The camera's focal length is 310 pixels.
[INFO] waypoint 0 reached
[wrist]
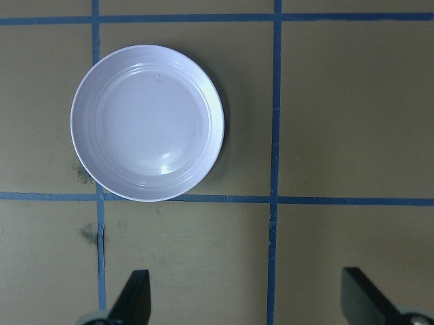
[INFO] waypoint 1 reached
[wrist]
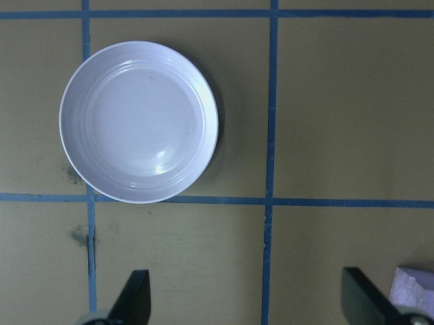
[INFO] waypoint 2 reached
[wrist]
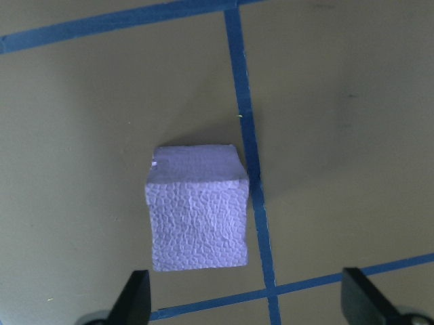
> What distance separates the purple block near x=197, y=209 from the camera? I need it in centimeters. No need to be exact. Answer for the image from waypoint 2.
18 cm
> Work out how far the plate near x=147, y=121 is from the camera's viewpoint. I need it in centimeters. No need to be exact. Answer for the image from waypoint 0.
42 cm
